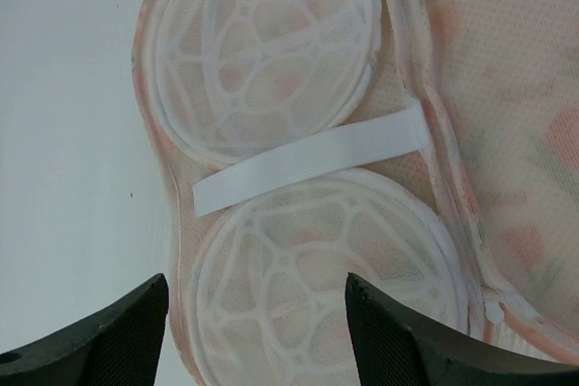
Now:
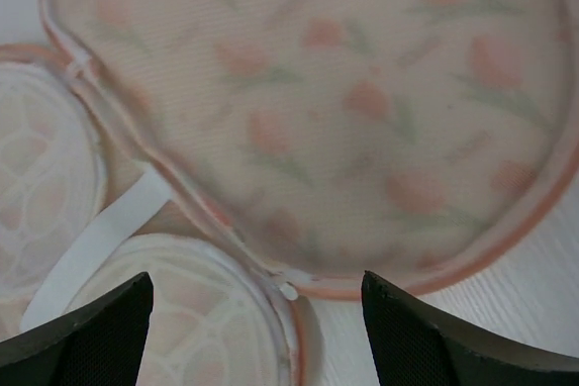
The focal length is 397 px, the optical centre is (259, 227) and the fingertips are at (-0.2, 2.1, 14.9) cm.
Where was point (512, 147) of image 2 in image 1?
out of view
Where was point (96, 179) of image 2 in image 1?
[354, 89]
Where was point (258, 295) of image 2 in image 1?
[462, 298]
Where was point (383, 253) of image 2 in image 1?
out of view
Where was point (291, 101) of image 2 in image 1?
out of view
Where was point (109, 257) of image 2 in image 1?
[326, 174]
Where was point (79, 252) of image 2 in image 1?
[297, 152]
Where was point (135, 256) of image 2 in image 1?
[350, 187]
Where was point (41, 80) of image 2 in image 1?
out of view
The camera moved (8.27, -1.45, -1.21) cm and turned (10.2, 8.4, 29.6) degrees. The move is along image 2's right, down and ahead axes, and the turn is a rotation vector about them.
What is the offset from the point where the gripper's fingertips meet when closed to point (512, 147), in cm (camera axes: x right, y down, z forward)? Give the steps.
Same point in image 1: out of view, so can't triangulate
Depth by eye ≈ 17.8 cm
Right of the camera ≈ 11.5 cm
Down from the camera ≈ -3.6 cm
Offset = (right, down, depth) − fingertips = (11.5, -3.6, 17.8) − (-0.2, 2.1, 14.9) = (11.7, -5.7, 2.9) cm
If I closed now, would that point be between the fingertips? no
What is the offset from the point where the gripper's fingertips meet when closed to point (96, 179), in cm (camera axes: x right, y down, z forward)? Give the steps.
Same point in image 1: (354, 89)
Lens distortion: small
Corrected for the turn = (354, 89) rotated by (-10.2, -8.4, -29.6) degrees = (235, 150)
Parallax in x = 235 − 96 = 139 px
Pixels from centre = 235 − 259 = -24 px
Depth = (focal length × move right − pixels from centre × move ahead) ÷ parallax = (397 × 8.27 − (-24) × (-1.21)) ÷ 139 = (3283.19 − 29.04) ÷ 139 = 3254.15 ÷ 139 = 23.4 cm
Right of the camera = (x − centre x) × depth ÷ focal length = (96 − 259) × 23.4 ÷ 397 = -9.6 cm
Down from the camera = (y − centre y) × depth ÷ focal length = (179 − 227) × 23.4 ÷ 397 = -2.8 cm
Offset = (right, down, depth) − fingertips = (-9.6, -2.8, 23.4) − (-0.2, 2.1, 14.9) = (-9.4, -4.9, 8.5) cm
If I closed now, would that point be between the fingertips? no
